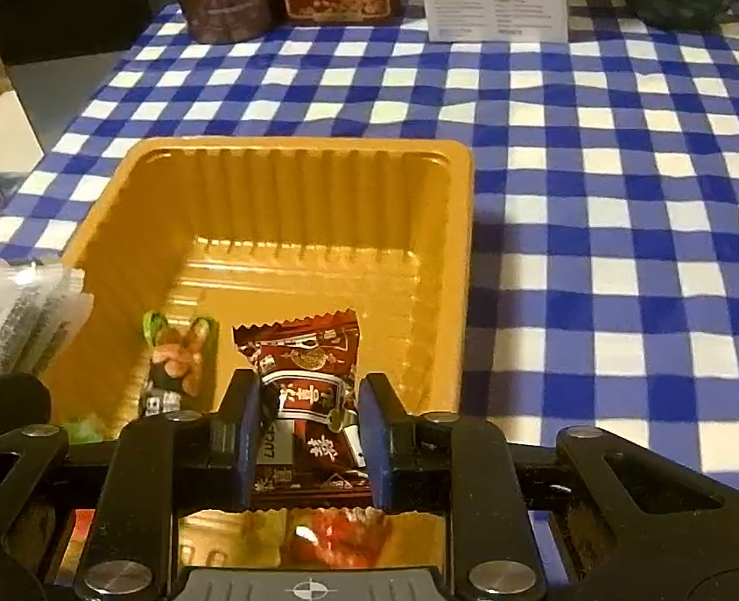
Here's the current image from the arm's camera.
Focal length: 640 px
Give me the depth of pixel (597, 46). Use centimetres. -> about 54.0 centimetres
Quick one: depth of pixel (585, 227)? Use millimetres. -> about 397 millimetres
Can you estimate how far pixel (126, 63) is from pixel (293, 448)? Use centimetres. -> about 60.7 centimetres
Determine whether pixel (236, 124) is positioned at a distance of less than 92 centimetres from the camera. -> yes
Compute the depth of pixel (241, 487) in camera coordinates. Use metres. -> about 0.093 metres
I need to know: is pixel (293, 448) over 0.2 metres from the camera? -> no
